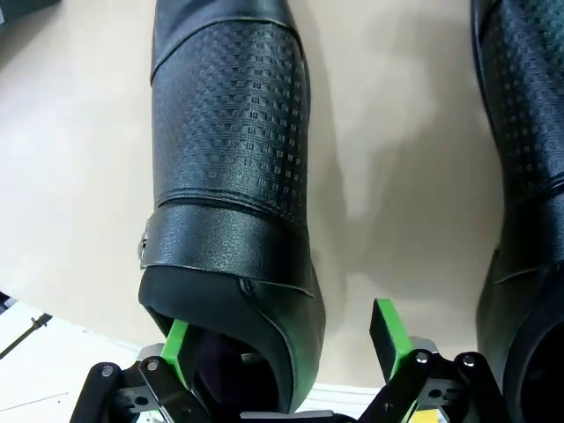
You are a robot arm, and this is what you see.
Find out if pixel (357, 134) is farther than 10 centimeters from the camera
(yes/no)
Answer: yes
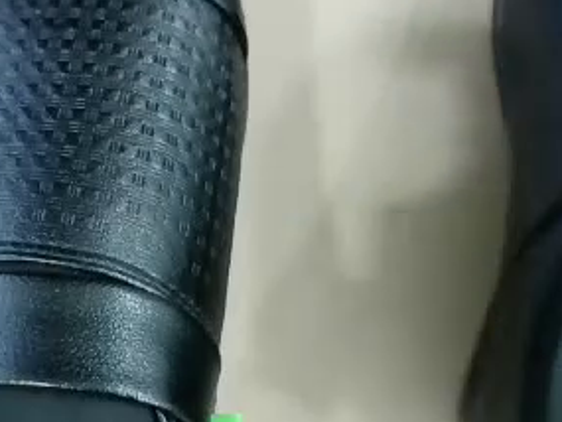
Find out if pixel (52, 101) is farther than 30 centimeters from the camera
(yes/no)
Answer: no
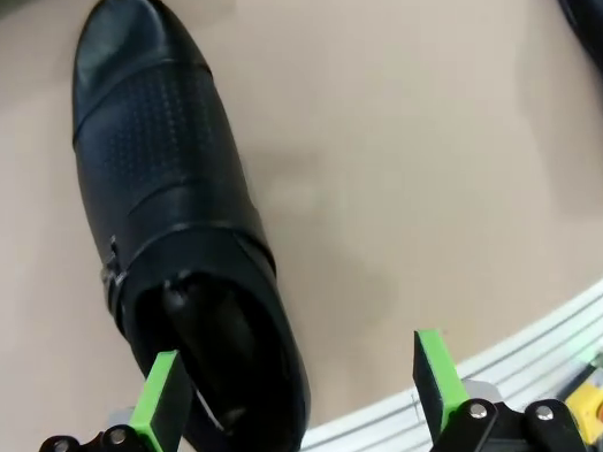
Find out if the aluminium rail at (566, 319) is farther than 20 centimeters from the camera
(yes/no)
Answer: yes
